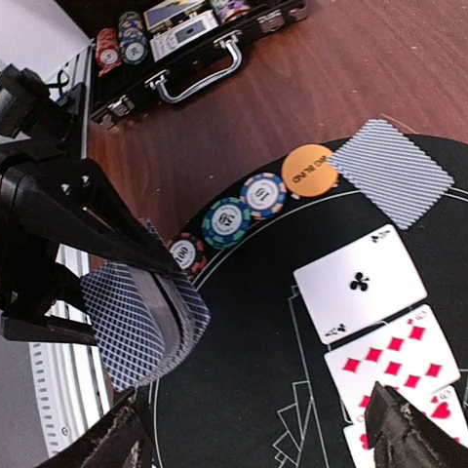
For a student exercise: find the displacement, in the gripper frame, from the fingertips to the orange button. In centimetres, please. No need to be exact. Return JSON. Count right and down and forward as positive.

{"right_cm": 4, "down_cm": -2, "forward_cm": 20}

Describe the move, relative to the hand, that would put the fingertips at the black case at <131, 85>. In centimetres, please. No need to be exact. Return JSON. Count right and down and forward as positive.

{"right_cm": -15, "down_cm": -11, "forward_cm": 33}

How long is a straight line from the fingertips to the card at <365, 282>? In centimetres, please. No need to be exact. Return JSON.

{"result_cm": 16}

